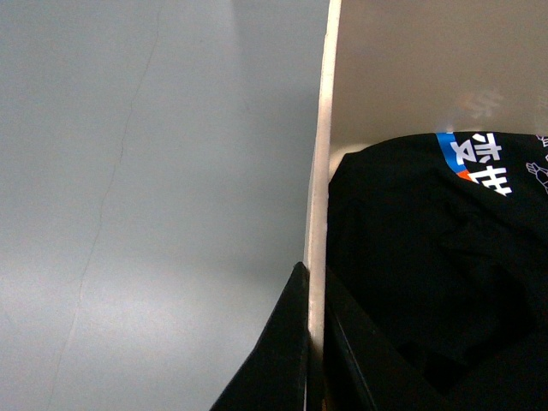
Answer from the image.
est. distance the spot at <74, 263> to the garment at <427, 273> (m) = 0.321
